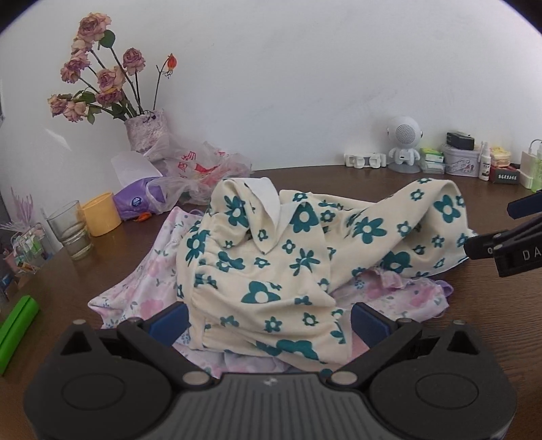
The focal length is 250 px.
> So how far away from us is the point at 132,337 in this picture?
77 mm
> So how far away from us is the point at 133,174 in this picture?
506 mm
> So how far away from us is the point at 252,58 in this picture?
510 mm
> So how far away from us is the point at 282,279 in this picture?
187 mm
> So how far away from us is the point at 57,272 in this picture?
381 mm
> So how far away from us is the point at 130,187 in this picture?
503 mm
